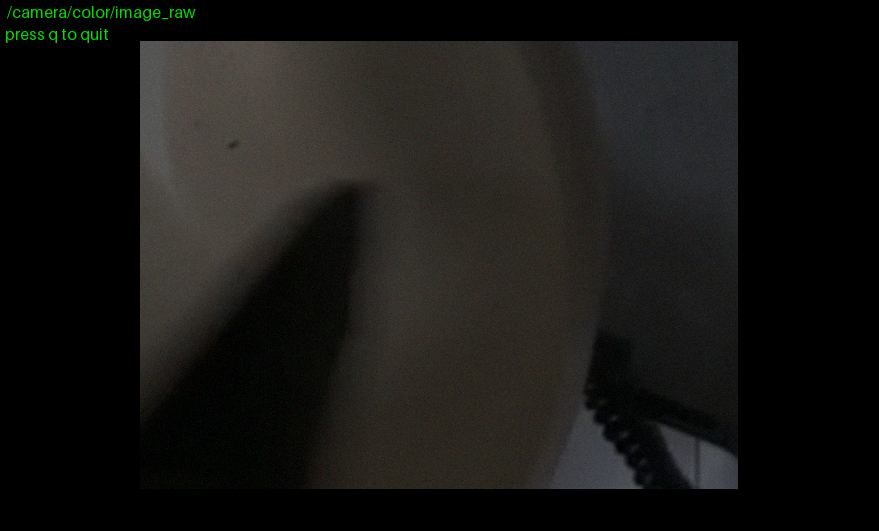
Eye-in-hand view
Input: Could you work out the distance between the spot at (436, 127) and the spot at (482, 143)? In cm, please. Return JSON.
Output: {"result_cm": 1.0}
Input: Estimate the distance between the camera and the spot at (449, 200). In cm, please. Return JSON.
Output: {"result_cm": 16.9}
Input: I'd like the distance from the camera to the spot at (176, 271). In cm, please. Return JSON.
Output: {"result_cm": 18.4}
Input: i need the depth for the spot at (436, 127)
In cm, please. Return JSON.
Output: {"result_cm": 16.5}
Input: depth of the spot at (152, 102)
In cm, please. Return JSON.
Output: {"result_cm": 17.6}
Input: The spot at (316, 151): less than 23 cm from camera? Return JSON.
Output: {"result": true}
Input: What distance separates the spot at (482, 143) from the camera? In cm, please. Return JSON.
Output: {"result_cm": 16.1}
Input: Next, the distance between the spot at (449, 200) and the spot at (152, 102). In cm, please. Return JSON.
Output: {"result_cm": 5.8}
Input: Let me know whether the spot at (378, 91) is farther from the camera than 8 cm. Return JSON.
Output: {"result": true}
